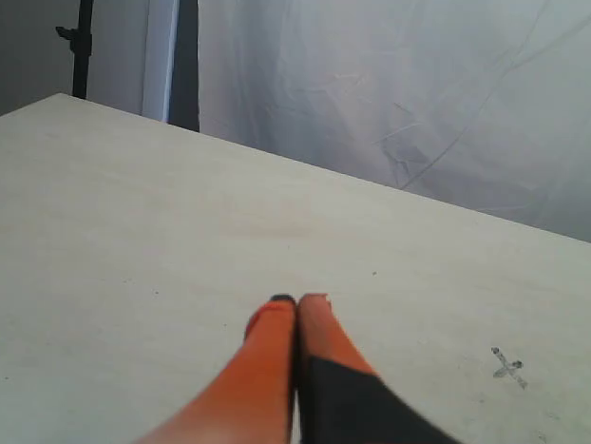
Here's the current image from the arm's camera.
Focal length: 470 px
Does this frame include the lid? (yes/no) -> No.
